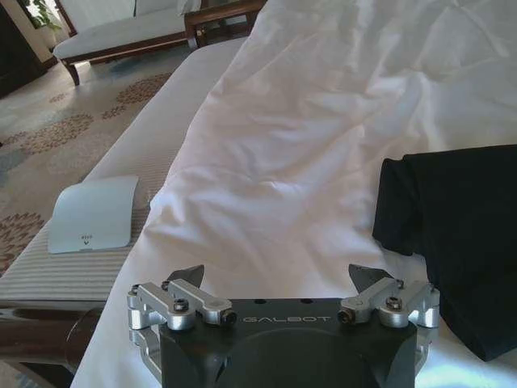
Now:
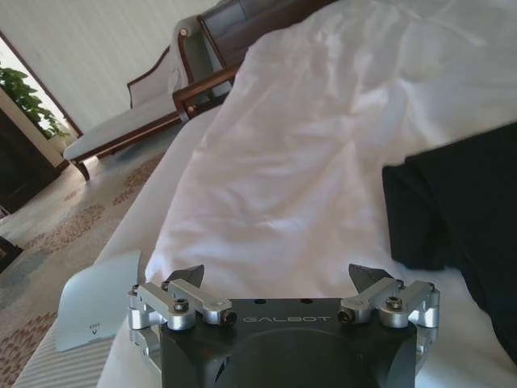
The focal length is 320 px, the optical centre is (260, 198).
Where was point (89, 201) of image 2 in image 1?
[77, 109]
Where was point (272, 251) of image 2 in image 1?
[271, 210]
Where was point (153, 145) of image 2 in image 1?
[151, 63]
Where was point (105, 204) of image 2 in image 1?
[94, 116]
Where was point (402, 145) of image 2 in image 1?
[405, 141]
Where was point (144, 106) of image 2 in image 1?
[148, 17]
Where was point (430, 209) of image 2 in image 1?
[414, 207]
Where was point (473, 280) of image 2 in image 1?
[430, 269]
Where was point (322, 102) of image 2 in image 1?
[341, 73]
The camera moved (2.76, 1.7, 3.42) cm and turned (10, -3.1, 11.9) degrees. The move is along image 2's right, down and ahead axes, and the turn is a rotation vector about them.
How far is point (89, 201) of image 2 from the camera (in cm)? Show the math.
Same point in image 1: (77, 109)
Lens distortion: small
Corrected for the turn = (77, 109) rotated by (-10, 3.1, -11.9) degrees = (95, 204)
Disparity in x = 95 - 89 = 6 px, too small to triangulate
Depth ~ 278.6 cm
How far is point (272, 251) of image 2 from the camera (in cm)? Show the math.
Same point in image 1: (271, 210)
Lens distortion: small
Corrected for the turn = (271, 210) rotated by (-10, 3.1, -11.9) degrees = (297, 262)
Disparity in x = 297 - 272 = 25 px
Pixels from centre = 297 - 260 = 37 px
Depth = (focal length * move right - pixels from centre * move ahead) / disparity = (320 * 2.76 - 37 * 3.42) / 25 = (883.2 - 126.54) / 25 = 756.66 / 25 = 30.3 cm
